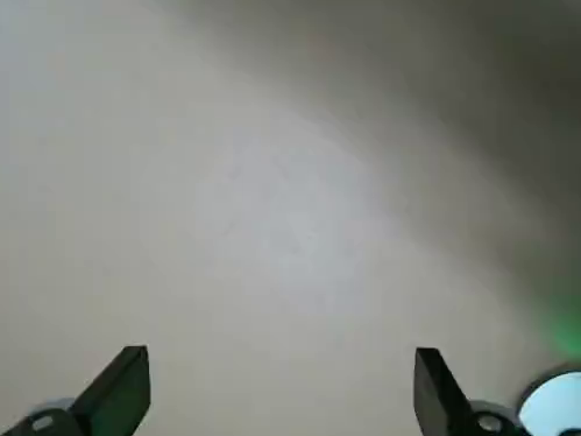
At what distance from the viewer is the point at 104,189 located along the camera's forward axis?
500 mm

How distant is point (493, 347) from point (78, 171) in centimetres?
56.3

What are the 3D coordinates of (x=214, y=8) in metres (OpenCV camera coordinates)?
(-0.075, -0.209, 0.449)

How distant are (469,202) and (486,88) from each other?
13.3 cm

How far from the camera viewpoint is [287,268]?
0.545 meters

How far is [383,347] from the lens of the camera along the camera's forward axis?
1.938ft

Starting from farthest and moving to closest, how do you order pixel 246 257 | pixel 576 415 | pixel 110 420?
pixel 576 415
pixel 246 257
pixel 110 420

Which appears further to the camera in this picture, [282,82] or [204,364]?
[204,364]

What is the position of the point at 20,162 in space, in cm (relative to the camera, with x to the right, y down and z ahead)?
(-28.5, -5.9, 48.5)

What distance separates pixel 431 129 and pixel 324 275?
21.2 centimetres

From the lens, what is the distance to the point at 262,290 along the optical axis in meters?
0.552

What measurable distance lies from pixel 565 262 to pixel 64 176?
2.011ft

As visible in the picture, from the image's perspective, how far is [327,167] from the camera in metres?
0.508

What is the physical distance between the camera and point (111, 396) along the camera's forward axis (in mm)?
116

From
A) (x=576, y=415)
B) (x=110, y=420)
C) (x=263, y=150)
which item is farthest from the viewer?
(x=576, y=415)

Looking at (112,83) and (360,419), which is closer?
(112,83)

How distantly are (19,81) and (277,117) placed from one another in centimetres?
26.2

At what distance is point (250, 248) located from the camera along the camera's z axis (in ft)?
1.751

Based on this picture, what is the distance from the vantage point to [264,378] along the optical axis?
23.32 inches

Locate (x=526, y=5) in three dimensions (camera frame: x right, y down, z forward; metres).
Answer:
(0.254, -0.228, 0.466)

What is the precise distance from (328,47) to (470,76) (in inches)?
6.37

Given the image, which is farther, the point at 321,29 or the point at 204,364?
the point at 204,364

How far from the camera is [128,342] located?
561mm
